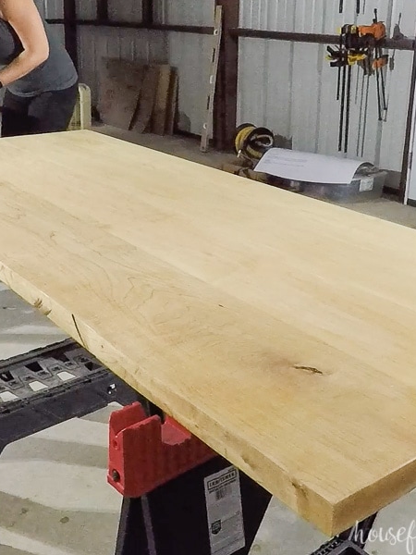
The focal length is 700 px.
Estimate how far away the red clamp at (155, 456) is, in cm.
88.8
